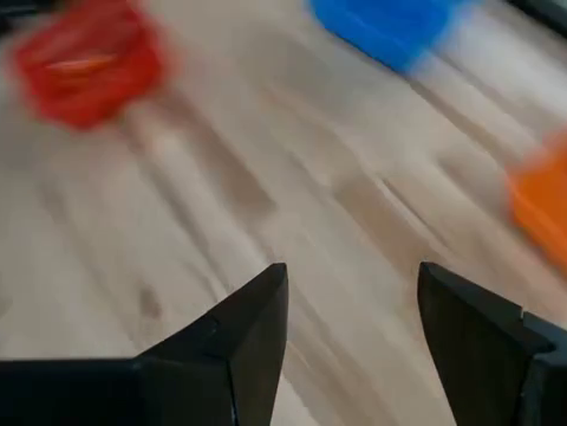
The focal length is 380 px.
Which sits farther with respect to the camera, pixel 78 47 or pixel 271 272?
pixel 78 47

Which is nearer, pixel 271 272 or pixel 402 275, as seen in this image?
pixel 271 272

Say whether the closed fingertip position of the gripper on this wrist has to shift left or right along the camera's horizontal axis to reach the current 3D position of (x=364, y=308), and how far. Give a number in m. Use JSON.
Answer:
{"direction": "right", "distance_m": 0.047}

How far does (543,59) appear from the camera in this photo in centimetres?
35.0

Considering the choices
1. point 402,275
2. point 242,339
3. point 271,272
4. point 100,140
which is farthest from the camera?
point 100,140

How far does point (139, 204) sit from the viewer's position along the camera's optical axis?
41.2cm

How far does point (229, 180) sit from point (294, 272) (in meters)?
0.118

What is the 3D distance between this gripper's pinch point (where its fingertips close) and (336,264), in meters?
0.236

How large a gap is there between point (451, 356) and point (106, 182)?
1.382ft

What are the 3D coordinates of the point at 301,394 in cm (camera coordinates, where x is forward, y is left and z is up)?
(31.3, -1.6, -14.8)

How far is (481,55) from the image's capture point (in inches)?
14.53

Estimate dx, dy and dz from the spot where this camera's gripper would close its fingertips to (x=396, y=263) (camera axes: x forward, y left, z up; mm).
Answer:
(219, -77, -25)

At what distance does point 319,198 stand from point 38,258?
0.299 m

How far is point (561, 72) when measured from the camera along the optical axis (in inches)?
13.44

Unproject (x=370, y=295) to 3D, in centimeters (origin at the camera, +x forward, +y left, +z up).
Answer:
(32.4, -7.5, -7.1)

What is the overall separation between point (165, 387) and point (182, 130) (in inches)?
16.33

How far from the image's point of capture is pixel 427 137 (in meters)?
0.356

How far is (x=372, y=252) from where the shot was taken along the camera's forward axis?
13.19 inches

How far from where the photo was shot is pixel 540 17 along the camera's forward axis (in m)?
0.358

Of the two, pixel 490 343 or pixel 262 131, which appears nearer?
pixel 490 343

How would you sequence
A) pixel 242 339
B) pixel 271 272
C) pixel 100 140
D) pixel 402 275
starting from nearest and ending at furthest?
1. pixel 242 339
2. pixel 271 272
3. pixel 402 275
4. pixel 100 140

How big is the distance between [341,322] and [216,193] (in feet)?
0.578

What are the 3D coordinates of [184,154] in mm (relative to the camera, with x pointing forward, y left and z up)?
(419, 103, 62)

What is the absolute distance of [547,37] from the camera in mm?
356

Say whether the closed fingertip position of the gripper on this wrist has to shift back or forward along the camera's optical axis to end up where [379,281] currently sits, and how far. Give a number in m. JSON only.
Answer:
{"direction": "forward", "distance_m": 0.218}

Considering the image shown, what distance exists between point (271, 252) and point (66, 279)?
211 millimetres

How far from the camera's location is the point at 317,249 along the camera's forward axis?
0.349 m
